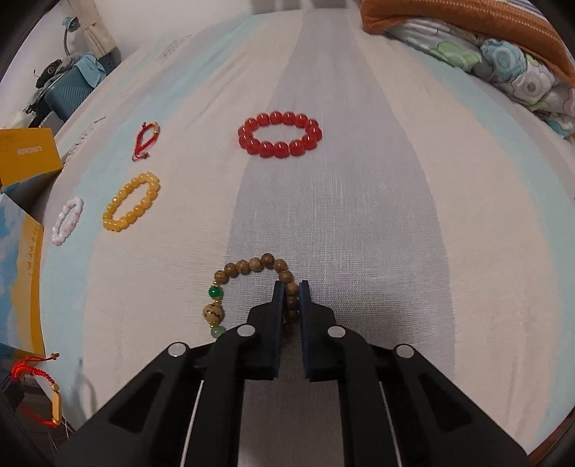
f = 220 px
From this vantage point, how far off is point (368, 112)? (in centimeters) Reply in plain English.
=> Relative to the camera, point (368, 112) sits at a depth of 20.7 centimeters.
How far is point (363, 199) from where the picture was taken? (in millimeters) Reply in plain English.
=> Point (363, 199) sits 152 millimeters from the camera.
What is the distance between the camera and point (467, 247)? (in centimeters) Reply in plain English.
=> Along the camera's viewing axis, point (467, 247) is 12.6 centimeters out.
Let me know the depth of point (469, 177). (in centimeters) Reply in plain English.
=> From the lens, point (469, 177) is about 15.5 centimeters away.
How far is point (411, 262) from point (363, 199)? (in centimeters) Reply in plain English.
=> Between point (411, 262) and point (363, 199), the distance is 5.5 centimeters.
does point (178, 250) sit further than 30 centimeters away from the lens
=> no
